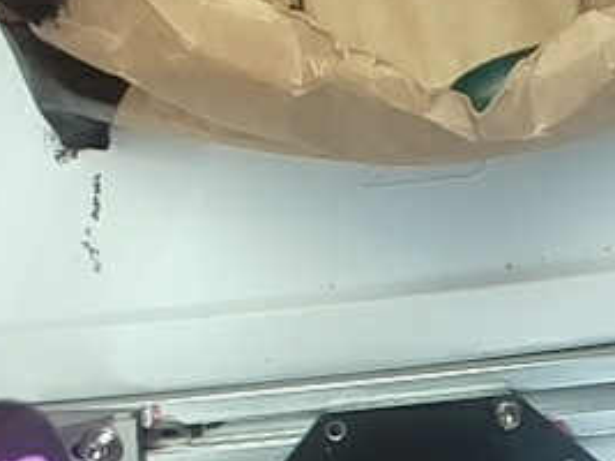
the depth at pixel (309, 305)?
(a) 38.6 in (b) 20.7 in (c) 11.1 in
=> c
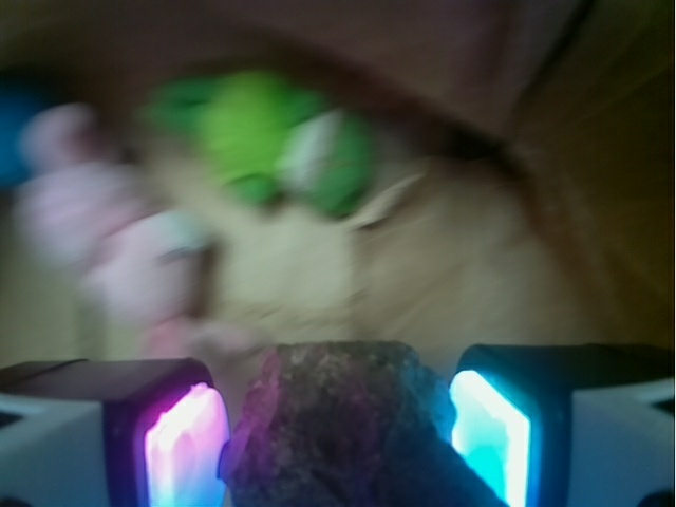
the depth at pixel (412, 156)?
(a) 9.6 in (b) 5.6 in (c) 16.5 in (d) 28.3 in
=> b
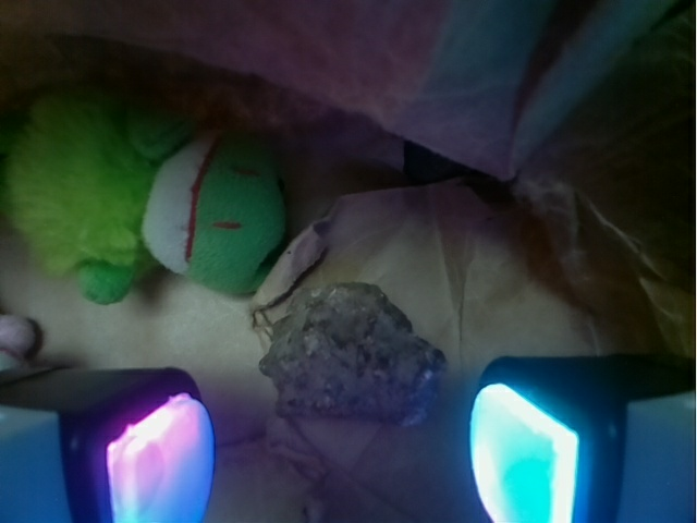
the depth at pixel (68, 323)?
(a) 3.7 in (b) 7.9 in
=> a
